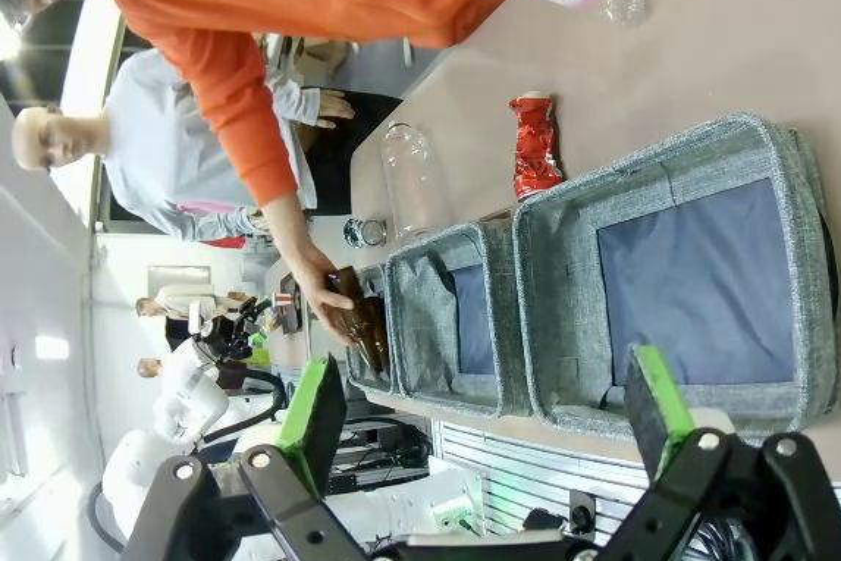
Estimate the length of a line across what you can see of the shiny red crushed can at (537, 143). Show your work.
Real span ≈ 4.6 cm
Endpoints: (517, 147), (556, 141)
Span in pixels = √((556 − 517)² + (147 − 141)²) = 39 px
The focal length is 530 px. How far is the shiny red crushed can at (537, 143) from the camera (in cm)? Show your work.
Depth = focal length × real span / span in pixels = 530 × 4.6 / 39 = 62.5 cm
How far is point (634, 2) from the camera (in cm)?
49.6
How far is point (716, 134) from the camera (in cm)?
34.1
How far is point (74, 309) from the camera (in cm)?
394.1
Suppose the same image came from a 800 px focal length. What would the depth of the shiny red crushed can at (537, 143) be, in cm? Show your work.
Depth = focal length × real span / span in pixels = 800 × 4.6 / 39 = 94.4 cm
